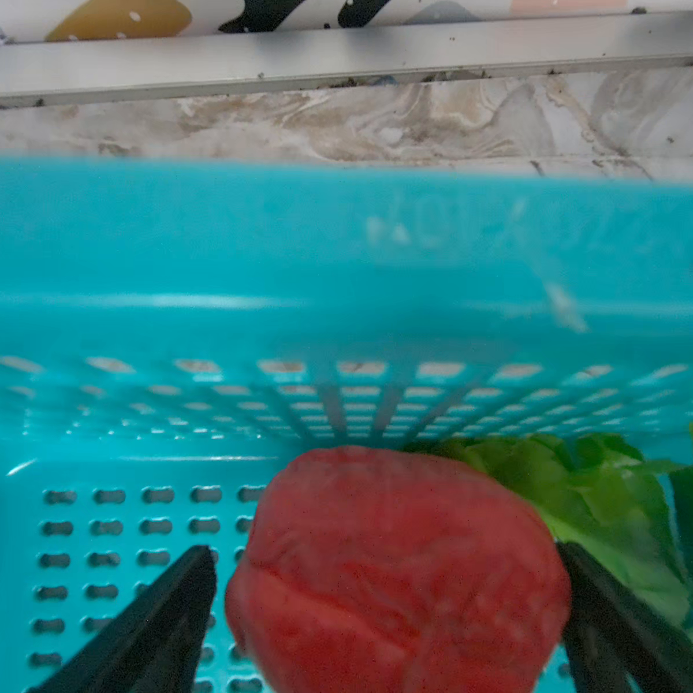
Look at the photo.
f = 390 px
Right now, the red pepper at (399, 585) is 0.018 meters from the gripper tips.
